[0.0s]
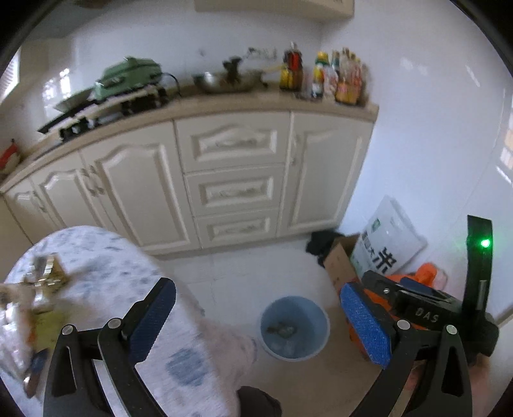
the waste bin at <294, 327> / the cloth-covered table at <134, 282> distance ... 29.9 inches
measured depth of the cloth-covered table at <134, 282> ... 8.2 inches
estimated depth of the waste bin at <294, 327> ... 31.0 inches
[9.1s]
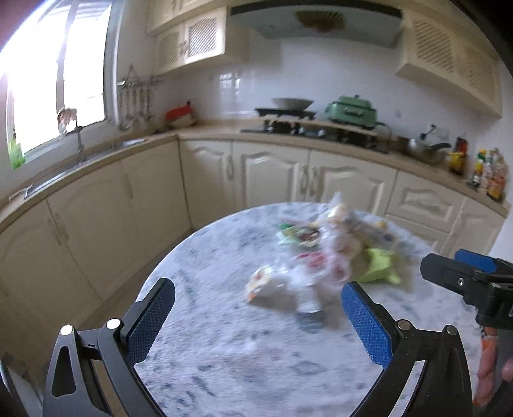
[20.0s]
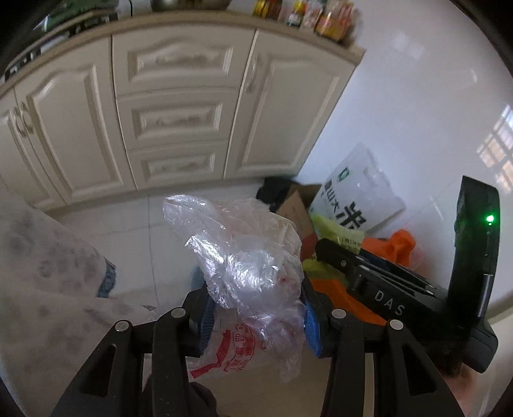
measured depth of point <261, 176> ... 37.6 inches
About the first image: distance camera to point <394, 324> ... 2.5 inches
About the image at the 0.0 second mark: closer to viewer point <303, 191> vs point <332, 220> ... point <303, 191>
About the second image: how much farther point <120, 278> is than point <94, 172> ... 10.8 inches
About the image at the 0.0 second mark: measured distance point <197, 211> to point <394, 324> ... 33.8 inches
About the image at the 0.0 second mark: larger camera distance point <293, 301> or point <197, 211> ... point <197, 211>
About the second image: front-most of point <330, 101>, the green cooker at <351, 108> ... the green cooker at <351, 108>
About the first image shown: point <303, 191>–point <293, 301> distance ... 19.2 inches
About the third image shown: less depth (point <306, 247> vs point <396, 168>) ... point <396, 168>
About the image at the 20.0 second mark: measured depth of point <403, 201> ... 21.6 inches
